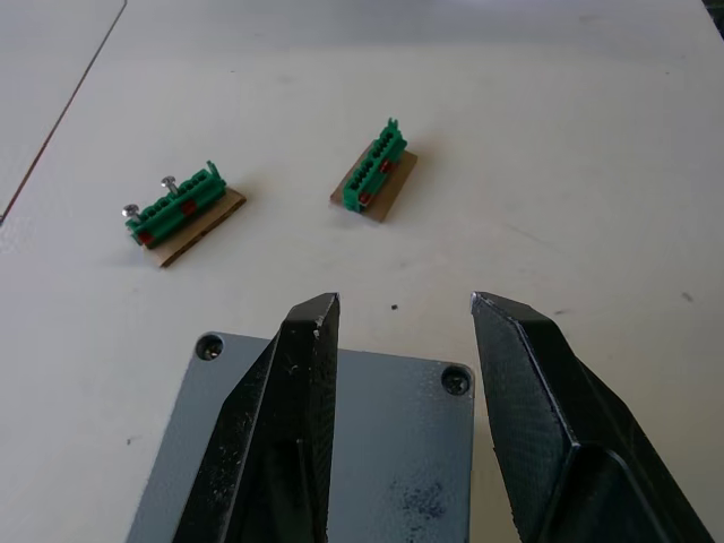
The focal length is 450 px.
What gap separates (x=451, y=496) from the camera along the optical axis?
0.10 meters

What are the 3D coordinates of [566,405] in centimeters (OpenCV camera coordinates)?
(2.8, 1.9, 6.2)

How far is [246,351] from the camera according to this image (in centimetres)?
12.4

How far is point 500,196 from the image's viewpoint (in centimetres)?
20.7

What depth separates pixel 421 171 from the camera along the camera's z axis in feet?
0.73

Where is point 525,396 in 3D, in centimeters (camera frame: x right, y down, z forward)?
(2.6, 2.0, 7.0)

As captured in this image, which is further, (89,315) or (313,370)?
(89,315)

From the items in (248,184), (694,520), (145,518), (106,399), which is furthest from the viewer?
(248,184)

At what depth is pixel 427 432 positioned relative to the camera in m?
0.11

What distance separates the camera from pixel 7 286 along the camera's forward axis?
204 mm

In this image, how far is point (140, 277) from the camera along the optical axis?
0.20 metres

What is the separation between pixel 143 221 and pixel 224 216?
3.6 cm

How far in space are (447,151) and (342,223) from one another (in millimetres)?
67

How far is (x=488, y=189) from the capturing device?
0.690 ft

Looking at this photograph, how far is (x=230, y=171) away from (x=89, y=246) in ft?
0.25

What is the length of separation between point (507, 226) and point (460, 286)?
0.123ft

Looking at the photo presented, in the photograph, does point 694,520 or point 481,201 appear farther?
point 481,201

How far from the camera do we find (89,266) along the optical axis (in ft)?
0.68

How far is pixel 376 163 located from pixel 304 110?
6.9cm

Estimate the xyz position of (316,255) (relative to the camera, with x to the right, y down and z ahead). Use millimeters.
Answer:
(-21, -8, 201)

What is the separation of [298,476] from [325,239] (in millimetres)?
151

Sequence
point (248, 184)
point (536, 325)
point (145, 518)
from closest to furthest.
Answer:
point (536, 325) < point (145, 518) < point (248, 184)
